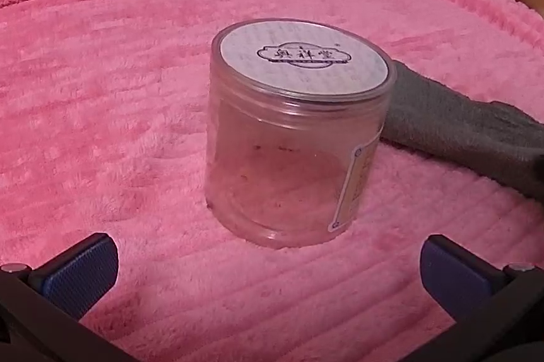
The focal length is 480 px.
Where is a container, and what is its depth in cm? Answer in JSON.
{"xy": [299, 94], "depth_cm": 18.1}
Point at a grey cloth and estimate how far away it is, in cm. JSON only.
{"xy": [495, 140], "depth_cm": 25.2}
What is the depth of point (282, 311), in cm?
18.1
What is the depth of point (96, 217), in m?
0.217
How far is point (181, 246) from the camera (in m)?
0.207
